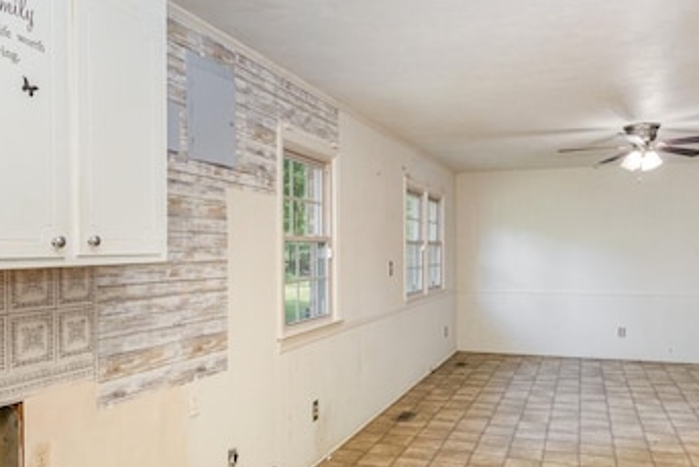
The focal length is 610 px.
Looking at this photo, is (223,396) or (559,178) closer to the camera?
(223,396)

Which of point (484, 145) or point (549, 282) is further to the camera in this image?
point (549, 282)

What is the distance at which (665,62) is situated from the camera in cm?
345

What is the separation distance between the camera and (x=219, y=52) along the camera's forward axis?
120 inches

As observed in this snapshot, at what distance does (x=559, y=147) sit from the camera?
6355 millimetres

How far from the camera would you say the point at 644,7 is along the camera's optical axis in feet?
8.83

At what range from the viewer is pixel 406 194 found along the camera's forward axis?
6327 mm

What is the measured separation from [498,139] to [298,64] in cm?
298

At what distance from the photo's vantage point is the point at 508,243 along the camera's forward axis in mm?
8269

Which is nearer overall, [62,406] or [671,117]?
[62,406]

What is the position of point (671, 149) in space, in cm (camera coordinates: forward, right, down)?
(515, 272, -70)

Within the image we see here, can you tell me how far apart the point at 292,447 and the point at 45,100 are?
107 inches

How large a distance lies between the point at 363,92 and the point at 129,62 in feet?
7.99

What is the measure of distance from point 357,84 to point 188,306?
76.6 inches

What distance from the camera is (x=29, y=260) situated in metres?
1.57

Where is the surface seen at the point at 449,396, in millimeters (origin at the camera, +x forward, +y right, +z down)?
(5974, 990, 1622)

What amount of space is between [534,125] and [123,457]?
4204 millimetres

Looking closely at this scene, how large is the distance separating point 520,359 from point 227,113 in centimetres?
598

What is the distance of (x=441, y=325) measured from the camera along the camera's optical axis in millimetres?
7598

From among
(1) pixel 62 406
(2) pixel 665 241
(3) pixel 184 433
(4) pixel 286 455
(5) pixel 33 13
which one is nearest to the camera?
(5) pixel 33 13

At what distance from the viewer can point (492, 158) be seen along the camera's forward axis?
7126mm

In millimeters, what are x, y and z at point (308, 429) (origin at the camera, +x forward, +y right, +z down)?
(3946, -267, 1287)

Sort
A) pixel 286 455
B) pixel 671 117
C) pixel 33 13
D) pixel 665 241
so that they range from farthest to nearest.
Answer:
pixel 665 241 → pixel 671 117 → pixel 286 455 → pixel 33 13
